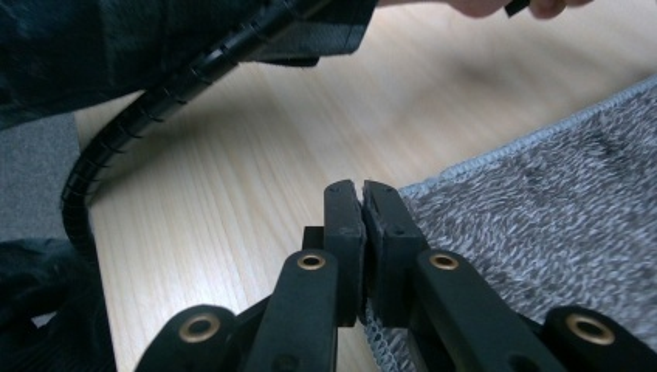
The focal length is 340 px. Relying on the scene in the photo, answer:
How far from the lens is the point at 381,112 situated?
7.56 inches

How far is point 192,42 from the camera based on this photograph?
0.417 ft

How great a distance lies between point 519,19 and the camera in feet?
0.78

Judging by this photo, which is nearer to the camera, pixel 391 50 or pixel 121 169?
pixel 121 169

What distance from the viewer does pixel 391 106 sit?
0.638ft

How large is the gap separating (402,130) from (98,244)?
159 mm

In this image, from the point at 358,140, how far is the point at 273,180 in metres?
0.05

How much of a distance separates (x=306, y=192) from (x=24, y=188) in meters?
1.18

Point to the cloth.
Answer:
(544, 192)

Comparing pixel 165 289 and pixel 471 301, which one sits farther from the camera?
pixel 165 289

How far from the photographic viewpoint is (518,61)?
0.21m

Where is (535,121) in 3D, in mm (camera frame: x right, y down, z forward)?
(117, -36, 188)

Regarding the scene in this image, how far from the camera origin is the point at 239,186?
16.6 centimetres

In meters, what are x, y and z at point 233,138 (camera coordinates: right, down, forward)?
(-0.051, -0.025, 0.182)

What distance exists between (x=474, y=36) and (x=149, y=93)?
8.10 inches

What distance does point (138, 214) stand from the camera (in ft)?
0.52

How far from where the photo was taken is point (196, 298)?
138 millimetres
